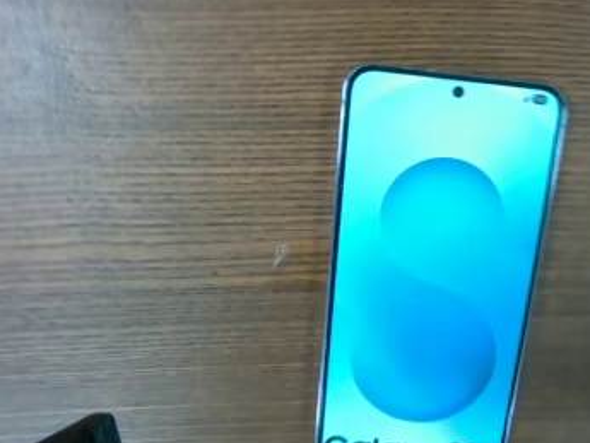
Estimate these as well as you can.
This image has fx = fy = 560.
### Give me the depth of point [320, 392]. (Unit: centimetres)
20

### I'd like the distance from the camera to point [26, 88]. (Unit: centimetres)
20

### From the camera, how far is point [163, 235]? (Unit: centimetres)
20

### Is it more than 46 centimeters from the camera to point [82, 394]? Reply YES or NO.
NO

